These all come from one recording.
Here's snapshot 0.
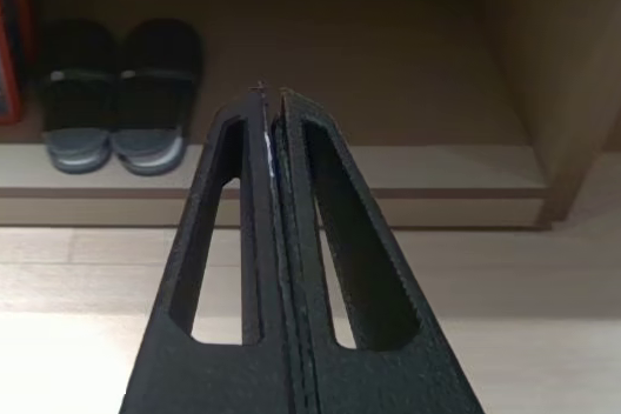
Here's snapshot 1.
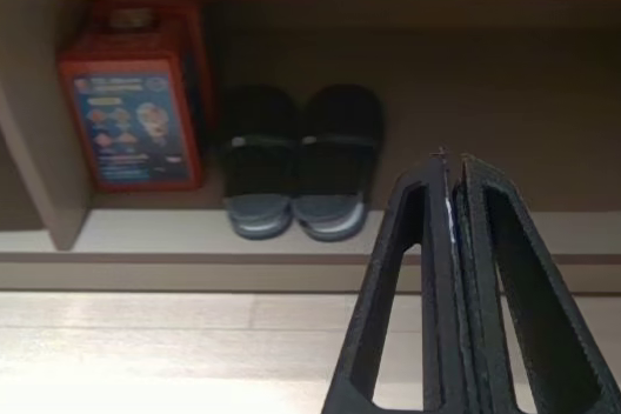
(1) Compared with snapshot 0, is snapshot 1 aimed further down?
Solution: No.
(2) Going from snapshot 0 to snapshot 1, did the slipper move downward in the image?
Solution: Yes.
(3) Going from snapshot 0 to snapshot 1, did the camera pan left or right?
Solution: Left.
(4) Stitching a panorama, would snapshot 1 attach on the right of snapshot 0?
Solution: No.
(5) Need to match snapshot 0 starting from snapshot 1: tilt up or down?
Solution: Down.
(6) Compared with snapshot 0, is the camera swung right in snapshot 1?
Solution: No.
